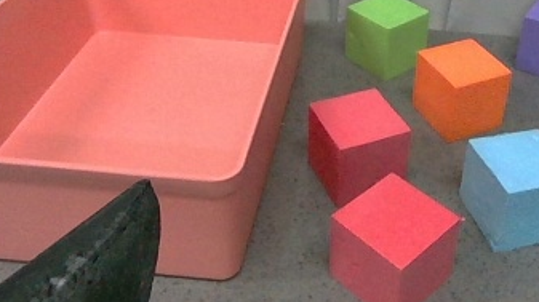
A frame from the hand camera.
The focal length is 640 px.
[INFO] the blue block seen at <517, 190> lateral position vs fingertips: 9.5 cm to the right
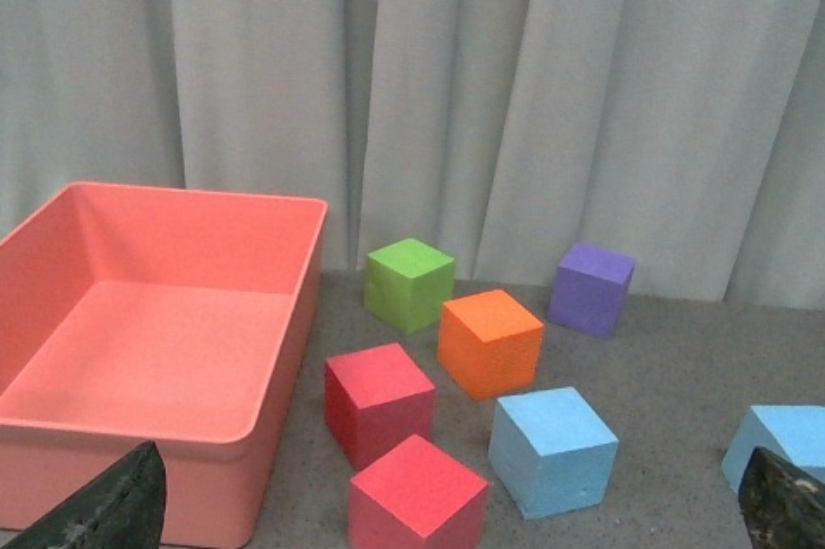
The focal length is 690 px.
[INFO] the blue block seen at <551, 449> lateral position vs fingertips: 9.5 cm to the right
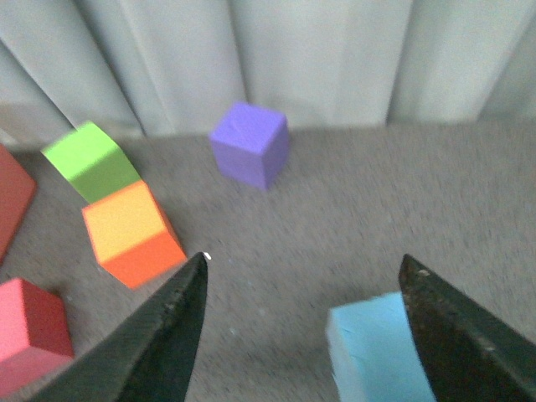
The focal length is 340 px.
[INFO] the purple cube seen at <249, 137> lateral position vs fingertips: 2.7 cm to the left
